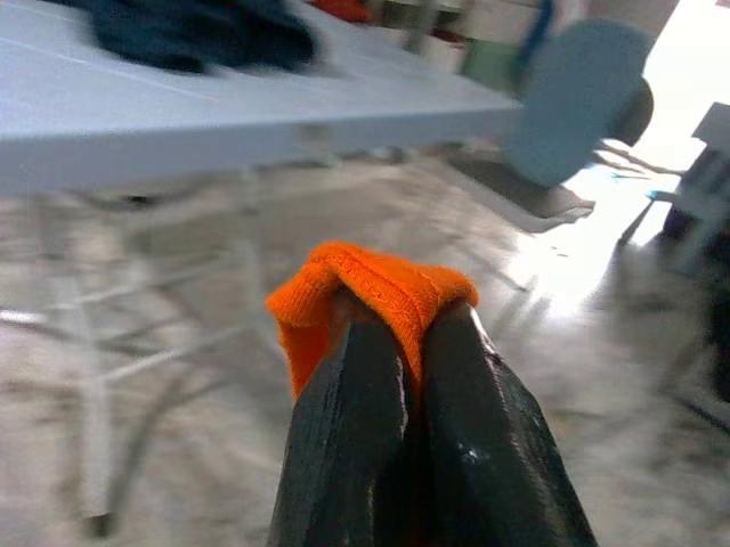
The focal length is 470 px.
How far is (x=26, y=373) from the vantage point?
37.57 inches

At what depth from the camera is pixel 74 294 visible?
0.793 metres

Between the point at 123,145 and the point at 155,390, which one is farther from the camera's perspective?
the point at 155,390

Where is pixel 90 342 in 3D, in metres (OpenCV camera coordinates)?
(-0.506, 0.127, 0.835)

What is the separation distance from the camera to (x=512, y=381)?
6.7cm

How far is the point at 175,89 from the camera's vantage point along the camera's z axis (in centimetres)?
41.8

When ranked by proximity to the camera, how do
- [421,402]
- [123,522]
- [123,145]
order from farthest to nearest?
[123,522]
[123,145]
[421,402]

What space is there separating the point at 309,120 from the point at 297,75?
128 millimetres

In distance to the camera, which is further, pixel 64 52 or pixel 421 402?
pixel 64 52

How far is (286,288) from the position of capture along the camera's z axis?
0.106 m

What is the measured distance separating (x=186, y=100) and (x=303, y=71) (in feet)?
0.608

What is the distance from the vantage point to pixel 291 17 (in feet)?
1.655

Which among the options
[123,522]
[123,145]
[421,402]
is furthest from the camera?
[123,522]

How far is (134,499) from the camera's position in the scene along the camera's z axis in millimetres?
830

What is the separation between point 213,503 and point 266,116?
2.420 ft

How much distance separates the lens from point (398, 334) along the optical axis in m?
0.072

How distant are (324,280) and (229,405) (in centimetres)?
98.4

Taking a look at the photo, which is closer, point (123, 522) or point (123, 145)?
point (123, 145)

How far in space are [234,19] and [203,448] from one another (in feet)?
2.527

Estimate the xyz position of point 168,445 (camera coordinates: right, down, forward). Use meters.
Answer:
(-0.395, 0.338, 0.903)

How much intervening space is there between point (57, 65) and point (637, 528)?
1258 mm

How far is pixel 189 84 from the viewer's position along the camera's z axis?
0.432 m

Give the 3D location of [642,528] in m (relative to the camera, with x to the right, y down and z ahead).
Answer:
(0.583, 0.549, 0.989)
